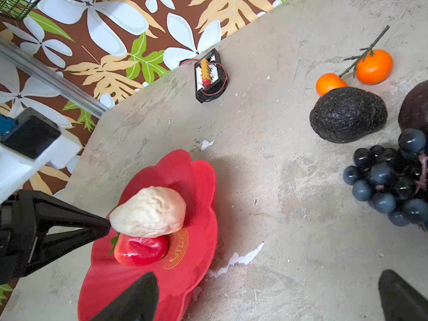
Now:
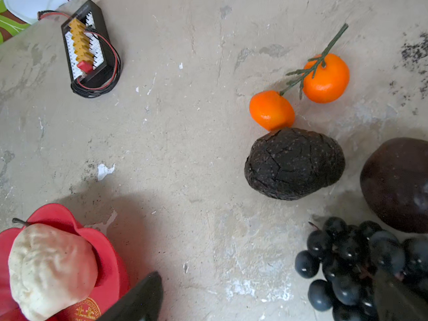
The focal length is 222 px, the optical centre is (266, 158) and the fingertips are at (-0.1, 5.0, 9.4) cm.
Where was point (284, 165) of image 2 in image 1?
[338, 103]
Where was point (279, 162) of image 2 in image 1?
[335, 101]
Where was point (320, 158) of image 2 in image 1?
[365, 99]
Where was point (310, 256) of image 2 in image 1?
[355, 167]
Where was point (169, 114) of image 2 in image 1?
[256, 106]
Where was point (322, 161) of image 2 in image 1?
[367, 102]
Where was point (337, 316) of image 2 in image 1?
[374, 200]
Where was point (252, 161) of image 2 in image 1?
[316, 107]
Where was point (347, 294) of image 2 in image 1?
[381, 175]
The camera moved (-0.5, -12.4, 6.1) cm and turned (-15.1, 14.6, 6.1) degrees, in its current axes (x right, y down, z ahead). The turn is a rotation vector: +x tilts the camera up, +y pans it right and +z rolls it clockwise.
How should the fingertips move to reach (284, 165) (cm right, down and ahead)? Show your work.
Match in image 1: (338, 103)
Lens distortion: small
Without the rotation = (338, 103) rotated by (15.1, -14.6, -6.1) degrees = (274, 34)
Disparity in y = 34 - 165 = -131 px
Pixels from centre = 34 - 158 = -124 px
Depth = (focal length × move down - pixels from centre × move ahead) / disparity = (222 × (-12.4) - (-124) × 6.1) / (-131) = (-2752.8 - (-756.4)) / (-131) = -1996.4 / (-131) = 15.2 cm
Right of the camera = (x - centre x) × depth / focal length = (284 - 266) × 15.2 / 222 = 1.2 cm
Down from the camera = (y - centre y) × depth / focal length = (165 - 158) × 15.2 / 222 = 0.5 cm
Offset = (right, down, depth) - fingertips = (1.2, 0.5, 15.2) - (-0.1, 5.0, 9.4) = (1.3, -4.5, 5.8) cm
Between the fingers? no
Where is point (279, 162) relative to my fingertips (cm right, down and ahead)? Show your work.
Match in image 1: (335, 101)
Lens distortion: small
Without the rotation = (335, 101) rotated by (15.1, -14.6, -6.1) degrees = (270, 32)
Disparity in y = 32 - 162 = -130 px
Pixels from centre = 32 - 158 = -126 px
Depth = (focal length × move down - pixels from centre × move ahead) / disparity = (222 × (-12.4) - (-126) × 6.1) / (-130) = (-2752.8 - (-768.6)) / (-130) = -1984.2 / (-130) = 15.3 cm
Right of the camera = (x - centre x) × depth / focal length = (279 - 266) × 15.3 / 222 = 0.9 cm
Down from the camera = (y - centre y) × depth / focal length = (162 - 158) × 15.3 / 222 = 0.3 cm
Offset = (right, down, depth) - fingertips = (0.9, 0.3, 15.3) - (-0.1, 5.0, 9.4) = (1.0, -4.7, 5.9) cm
Between the fingers? no
